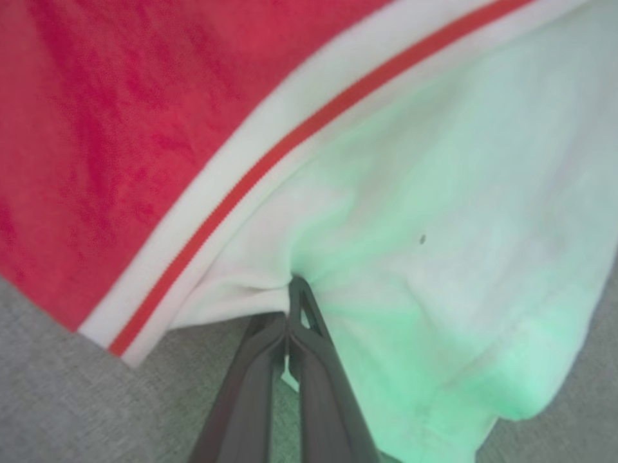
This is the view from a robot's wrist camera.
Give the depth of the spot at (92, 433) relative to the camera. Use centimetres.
The camera is 9.3 cm from the spot at (92, 433).
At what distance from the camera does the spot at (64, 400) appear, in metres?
Looks like 0.091 m.
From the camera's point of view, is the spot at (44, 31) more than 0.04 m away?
yep
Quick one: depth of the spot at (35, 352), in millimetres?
Looks like 88 mm.
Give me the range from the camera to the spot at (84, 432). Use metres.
I'd estimate 0.093 m.
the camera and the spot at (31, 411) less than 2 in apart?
nope
